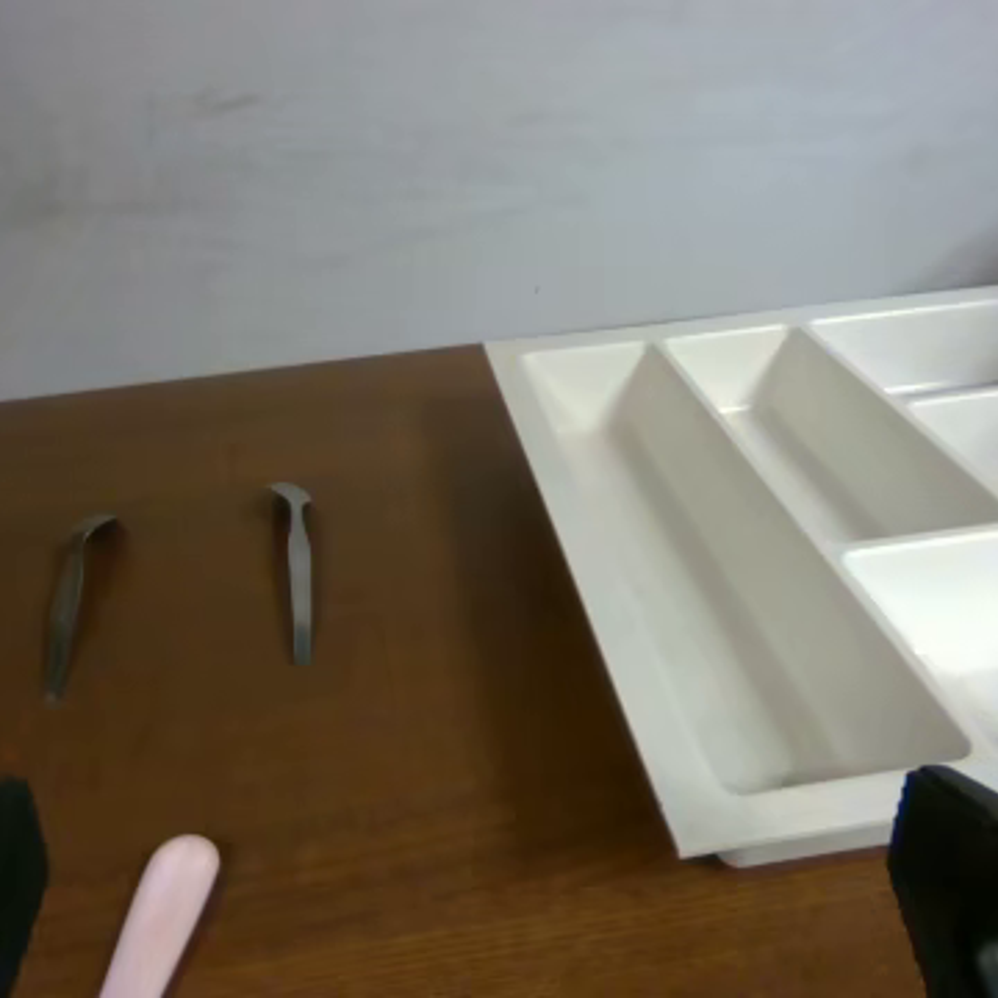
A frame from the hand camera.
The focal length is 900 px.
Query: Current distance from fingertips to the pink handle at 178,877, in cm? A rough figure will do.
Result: Approximately 22 centimeters.
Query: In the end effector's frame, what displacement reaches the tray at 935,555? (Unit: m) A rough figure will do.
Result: Move 0.17 meters to the right, 0.09 meters down and 0.21 meters forward.
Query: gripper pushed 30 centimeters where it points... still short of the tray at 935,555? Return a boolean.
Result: False
